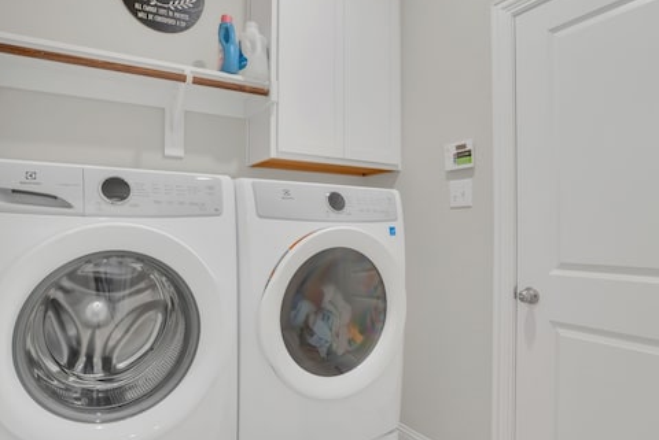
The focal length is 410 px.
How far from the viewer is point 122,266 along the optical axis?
1050 mm

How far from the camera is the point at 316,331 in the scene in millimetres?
1280

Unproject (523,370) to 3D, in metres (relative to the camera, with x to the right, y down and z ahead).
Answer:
(0.71, 0.56, 1.51)

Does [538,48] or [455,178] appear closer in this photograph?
[538,48]

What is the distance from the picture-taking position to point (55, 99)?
1657 millimetres

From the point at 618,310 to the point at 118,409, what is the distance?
56.5 inches

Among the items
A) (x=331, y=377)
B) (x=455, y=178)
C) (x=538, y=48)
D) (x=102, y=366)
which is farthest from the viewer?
(x=455, y=178)

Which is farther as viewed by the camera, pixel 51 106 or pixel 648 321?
pixel 51 106

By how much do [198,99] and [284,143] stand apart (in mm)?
469

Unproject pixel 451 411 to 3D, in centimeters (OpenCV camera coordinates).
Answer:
(52, 83, 176)

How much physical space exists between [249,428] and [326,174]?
1472 millimetres

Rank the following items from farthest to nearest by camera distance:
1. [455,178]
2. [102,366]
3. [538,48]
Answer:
[455,178]
[538,48]
[102,366]

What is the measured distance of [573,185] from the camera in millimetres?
1389

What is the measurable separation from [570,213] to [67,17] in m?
2.06

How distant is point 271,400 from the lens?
1.12 meters

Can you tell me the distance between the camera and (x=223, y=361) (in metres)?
1.04

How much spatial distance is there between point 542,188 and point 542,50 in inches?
19.3

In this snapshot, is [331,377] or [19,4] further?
[19,4]

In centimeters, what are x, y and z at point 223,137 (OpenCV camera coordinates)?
(-52, -40, 200)

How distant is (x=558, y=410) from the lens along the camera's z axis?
140 centimetres

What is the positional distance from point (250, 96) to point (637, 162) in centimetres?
148

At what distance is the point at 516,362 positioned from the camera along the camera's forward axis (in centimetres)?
154

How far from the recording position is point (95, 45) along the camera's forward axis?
1723 millimetres
